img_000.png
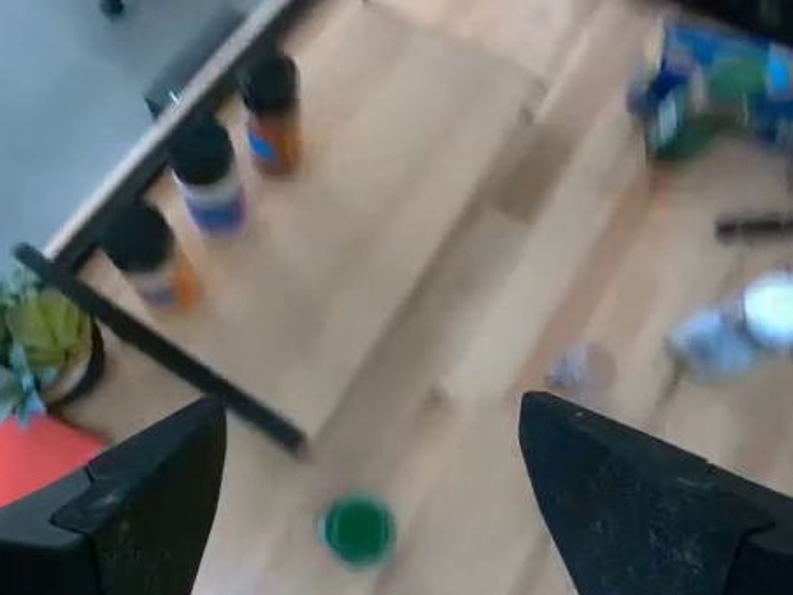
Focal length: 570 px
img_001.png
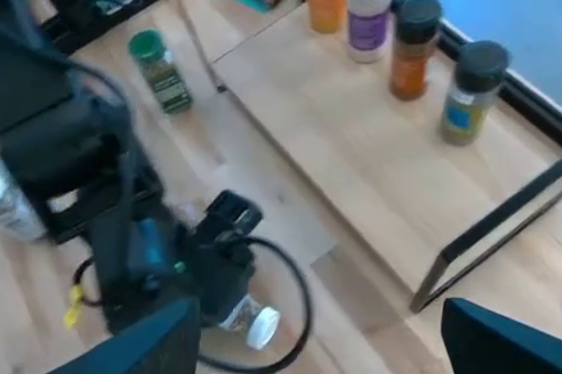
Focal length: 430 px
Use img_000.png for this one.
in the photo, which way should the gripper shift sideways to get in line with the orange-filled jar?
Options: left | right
left
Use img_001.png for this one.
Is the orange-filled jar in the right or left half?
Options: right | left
right
